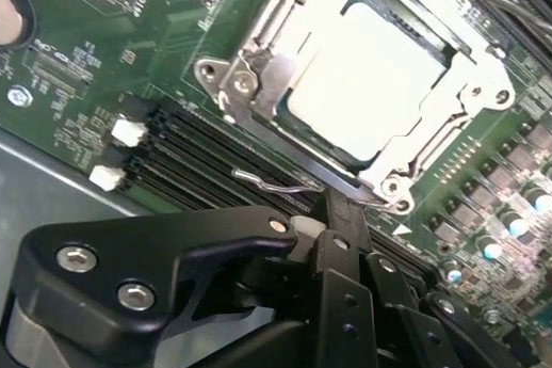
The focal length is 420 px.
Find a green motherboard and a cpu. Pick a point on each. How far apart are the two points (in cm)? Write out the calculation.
Green motherboard: at (83, 67), depth ≈ 15.0 cm
Cpu: at (368, 84), depth ≈ 14.9 cm
Difference in the image plane ≈ 10.2 cm
Depth difference = 15.0 − 14.9 = 0.1 cm
Straight-line distance = √(difference in the image plane² + depth difference²) = √(10.2² + 0.1²) = 10.2 cm
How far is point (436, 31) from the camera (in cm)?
14.3
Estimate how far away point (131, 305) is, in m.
0.07
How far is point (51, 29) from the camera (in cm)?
14.3
